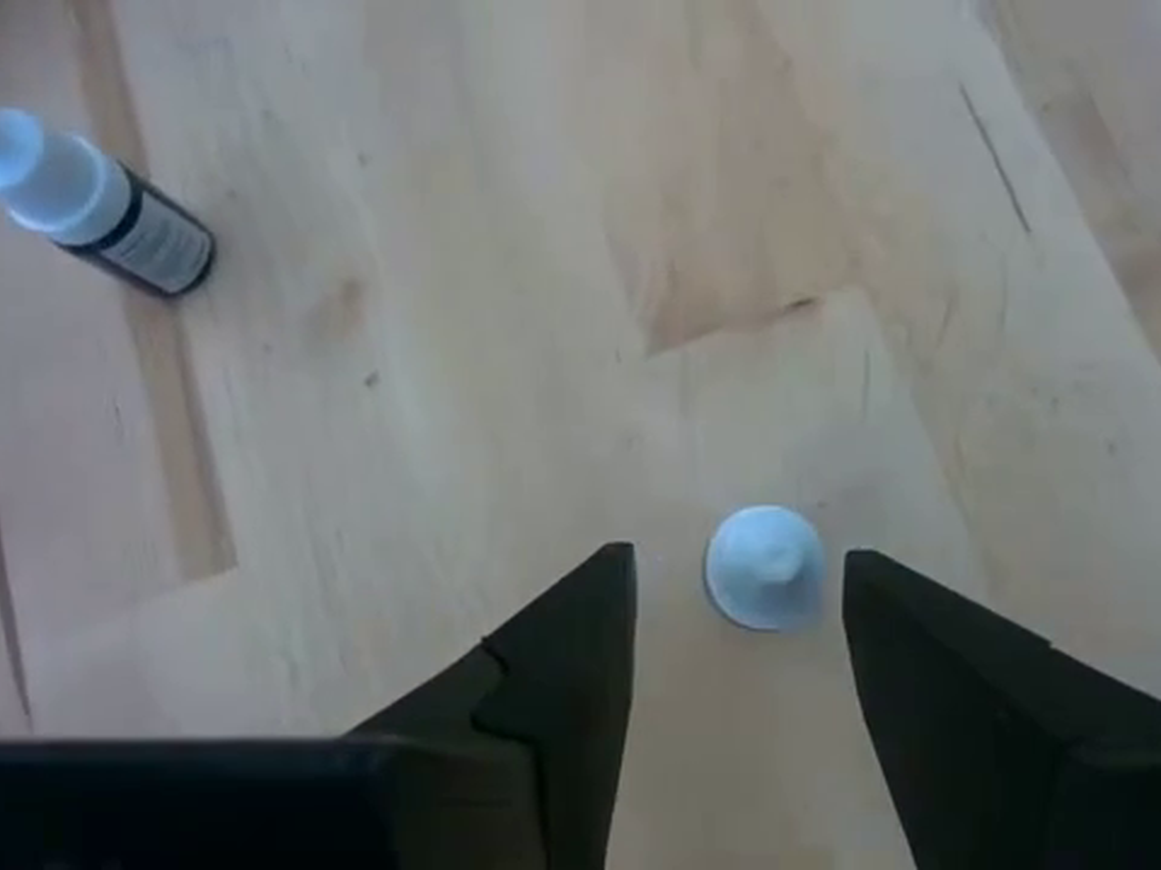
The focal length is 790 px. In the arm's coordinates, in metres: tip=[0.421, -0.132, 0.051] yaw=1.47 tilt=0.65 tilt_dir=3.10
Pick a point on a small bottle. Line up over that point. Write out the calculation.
Small bottle: at (73, 196)
Where the gripper would land: (737, 601)
Offset right in the picture ≈ -0.108 m
Offset up in the picture ≈ 0.063 m
Picture right, in the arm's axes = (cos(yaw), sin(yaw)) = (cos(1.47), sin(1.47)) = (0.101, 0.995)
Picture up, in the arm's axes = (-sin(yaw), cos(yaw)) = (-0.995, 0.101)
Move = offset right × picture right + offset up × picture up = -0.108 × (0.101, 0.995) + 0.063 × (-0.995, 0.101) = (-0.074, -0.101) m
New position = tip + move = (0.421, -0.132) + (-0.074, -0.101) = (0.347, -0.233) m
Length of the move = √((-0.074)² + (-0.101)²) = 0.125 m
Lined up already (within 0.02 m)? 0.125 ≥ 0.02, so no
